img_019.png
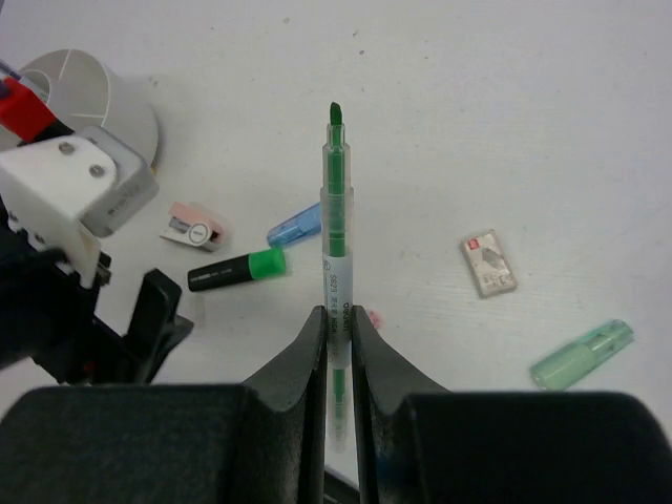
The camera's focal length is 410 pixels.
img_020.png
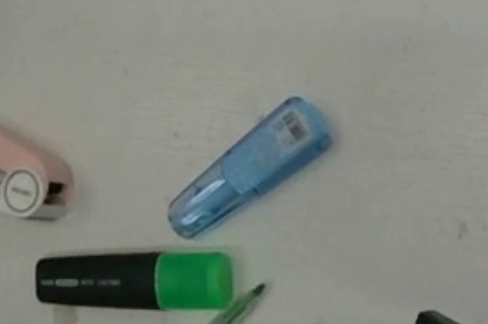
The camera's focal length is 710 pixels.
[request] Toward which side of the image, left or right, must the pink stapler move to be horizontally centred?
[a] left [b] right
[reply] [b] right
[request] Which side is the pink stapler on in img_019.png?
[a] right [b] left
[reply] [b] left
